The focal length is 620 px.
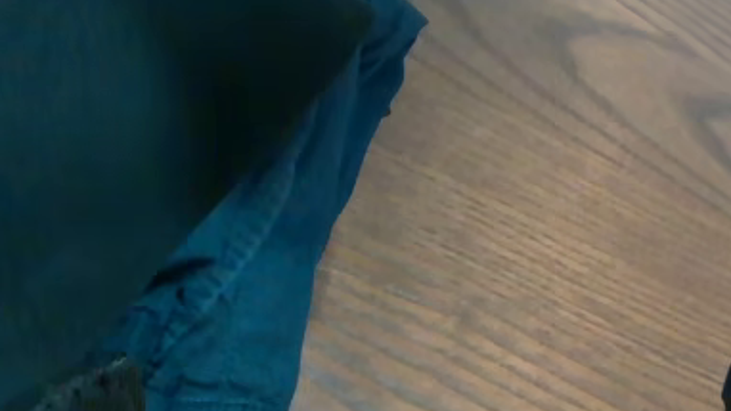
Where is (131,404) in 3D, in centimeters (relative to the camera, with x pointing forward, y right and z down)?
(9.9, -3.4, 2.9)

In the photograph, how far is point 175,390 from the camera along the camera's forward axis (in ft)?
0.78

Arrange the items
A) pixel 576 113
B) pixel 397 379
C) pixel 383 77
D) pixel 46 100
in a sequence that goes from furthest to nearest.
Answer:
pixel 576 113 → pixel 397 379 → pixel 383 77 → pixel 46 100

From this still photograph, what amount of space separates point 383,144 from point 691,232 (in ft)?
0.68

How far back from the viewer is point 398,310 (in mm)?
338

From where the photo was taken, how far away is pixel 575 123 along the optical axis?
368 mm

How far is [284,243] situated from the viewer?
0.25m

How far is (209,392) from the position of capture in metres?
0.24

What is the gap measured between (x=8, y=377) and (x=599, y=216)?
0.30 meters

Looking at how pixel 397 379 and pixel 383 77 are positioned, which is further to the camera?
pixel 397 379

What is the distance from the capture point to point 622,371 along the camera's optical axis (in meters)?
0.36

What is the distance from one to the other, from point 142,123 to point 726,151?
36.2cm

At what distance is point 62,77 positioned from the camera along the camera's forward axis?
0.618ft

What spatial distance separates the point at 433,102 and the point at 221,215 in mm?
160

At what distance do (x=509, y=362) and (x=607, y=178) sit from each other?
4.95 inches

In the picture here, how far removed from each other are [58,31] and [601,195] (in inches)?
11.74

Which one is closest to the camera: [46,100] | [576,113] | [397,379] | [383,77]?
[46,100]

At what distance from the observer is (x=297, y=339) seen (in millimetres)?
251

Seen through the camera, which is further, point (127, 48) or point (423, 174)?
point (423, 174)

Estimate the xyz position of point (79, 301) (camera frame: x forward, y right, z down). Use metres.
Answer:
(0.198, -0.085, 0.028)

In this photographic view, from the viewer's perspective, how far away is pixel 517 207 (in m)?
0.36

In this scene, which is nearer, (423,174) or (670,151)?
(423,174)

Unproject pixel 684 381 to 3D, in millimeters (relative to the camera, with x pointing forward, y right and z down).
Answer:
(368, 195, 108)
